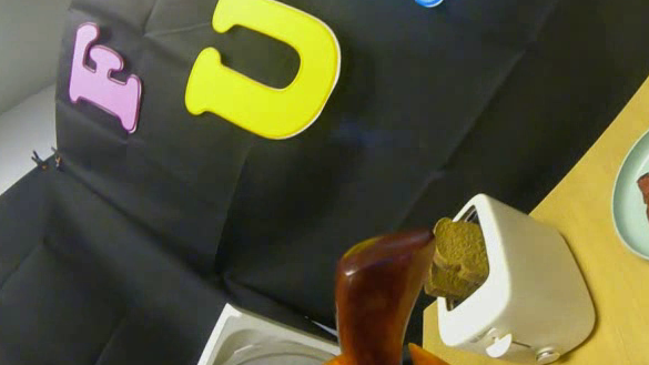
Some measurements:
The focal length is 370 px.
Input: From the viewpoint of this shot, is the surface at <246, 214> under 2000 mm away?
Output: Yes.
Input: Are the camera and the surface at <401, 72> separated by more than 440 mm?
Output: Yes.
Input: Find the depth of the surface at <137, 59>. Answer in millimetres.
Output: 738 mm.
